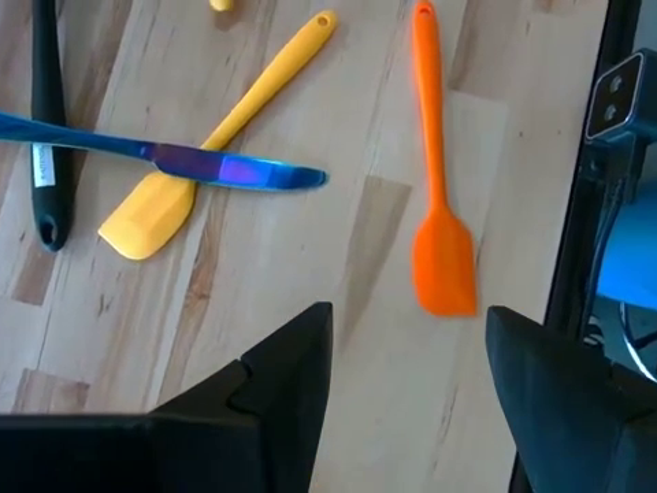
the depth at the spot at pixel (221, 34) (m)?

approx. 0.305 m

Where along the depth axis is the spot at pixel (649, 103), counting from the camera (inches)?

approx. 9.0 in

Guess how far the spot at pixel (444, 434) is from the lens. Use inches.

approx. 10.8 in

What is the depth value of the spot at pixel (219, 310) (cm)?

approx. 29.1 cm

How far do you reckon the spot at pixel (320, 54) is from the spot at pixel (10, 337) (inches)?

approx. 10.7 in

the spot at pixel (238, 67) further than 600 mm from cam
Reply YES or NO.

NO

